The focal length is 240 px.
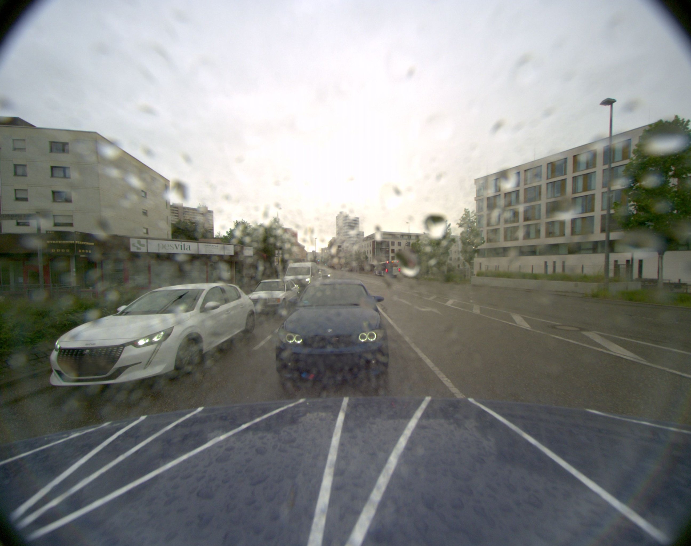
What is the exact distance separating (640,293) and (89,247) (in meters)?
25.3

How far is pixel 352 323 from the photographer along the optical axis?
12.7ft

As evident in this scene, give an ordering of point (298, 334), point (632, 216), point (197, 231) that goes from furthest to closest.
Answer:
1. point (197, 231)
2. point (632, 216)
3. point (298, 334)

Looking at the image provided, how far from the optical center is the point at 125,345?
337cm

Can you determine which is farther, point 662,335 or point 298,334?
point 662,335

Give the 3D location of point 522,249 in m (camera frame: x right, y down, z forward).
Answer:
(32.29, -4.84, 44.54)

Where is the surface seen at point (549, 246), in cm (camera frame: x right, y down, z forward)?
(3458, -495, 4143)

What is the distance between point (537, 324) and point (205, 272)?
21107 millimetres

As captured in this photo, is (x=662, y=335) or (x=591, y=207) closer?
(x=662, y=335)

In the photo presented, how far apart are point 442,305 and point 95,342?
11.3 meters

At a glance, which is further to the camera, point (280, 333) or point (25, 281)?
point (25, 281)

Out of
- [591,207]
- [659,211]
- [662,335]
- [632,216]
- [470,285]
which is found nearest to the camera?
[662,335]

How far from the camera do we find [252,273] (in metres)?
34.7

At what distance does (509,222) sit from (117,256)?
55613 millimetres

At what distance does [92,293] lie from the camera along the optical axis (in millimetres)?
15352

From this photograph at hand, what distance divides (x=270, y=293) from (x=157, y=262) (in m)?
12.0

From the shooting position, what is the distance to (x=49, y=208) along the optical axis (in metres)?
27.1

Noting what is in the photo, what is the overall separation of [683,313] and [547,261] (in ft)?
133

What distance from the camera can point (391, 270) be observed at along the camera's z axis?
147 ft

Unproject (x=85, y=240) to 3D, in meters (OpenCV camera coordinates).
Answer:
(-11.88, -1.58, 11.05)

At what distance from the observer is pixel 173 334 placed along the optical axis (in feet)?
12.4

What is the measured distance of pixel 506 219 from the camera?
46559 millimetres

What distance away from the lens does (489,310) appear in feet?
32.1
